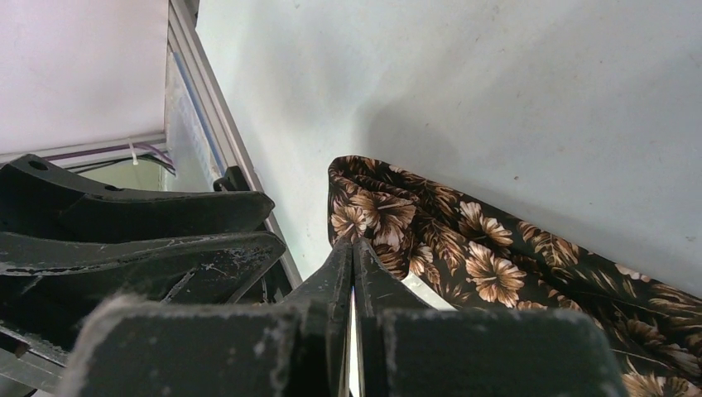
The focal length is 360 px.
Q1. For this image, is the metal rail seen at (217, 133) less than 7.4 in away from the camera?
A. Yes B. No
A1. B.

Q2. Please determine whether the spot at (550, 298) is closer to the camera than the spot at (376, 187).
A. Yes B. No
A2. A.

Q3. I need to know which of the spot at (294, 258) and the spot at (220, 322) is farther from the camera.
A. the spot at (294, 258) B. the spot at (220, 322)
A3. A.

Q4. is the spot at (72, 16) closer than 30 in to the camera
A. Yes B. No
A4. A.

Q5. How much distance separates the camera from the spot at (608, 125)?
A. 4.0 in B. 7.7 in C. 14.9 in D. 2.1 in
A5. A.

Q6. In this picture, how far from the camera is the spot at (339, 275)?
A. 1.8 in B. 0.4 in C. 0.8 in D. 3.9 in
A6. D.

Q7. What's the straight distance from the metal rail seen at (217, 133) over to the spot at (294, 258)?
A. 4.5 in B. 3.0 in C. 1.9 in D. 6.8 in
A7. D.

